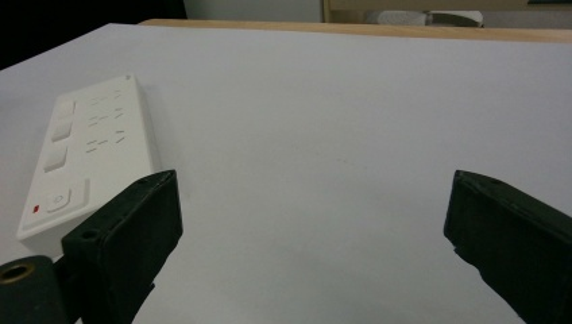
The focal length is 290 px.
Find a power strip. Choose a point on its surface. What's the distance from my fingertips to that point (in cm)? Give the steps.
Where the fingertips would meet: at (308, 178), depth ≈ 11.2 cm
Power strip: at (97, 154), depth ≈ 22.6 cm
Ahead = object depth − fingertip depth = 22.6 − 11.2 = 11.4 cm
Right of the fingertips ≈ -15.4 cm
Down from the fingertips ≈ -1.2 cm
Total distance = √(ahead² + right² + down²) = √(11.4² + (-15.4)² + (-1.2)²) = 19.2 cm
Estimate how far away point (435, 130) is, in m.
0.227
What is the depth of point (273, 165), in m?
0.224
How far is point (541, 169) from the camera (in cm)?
18.5
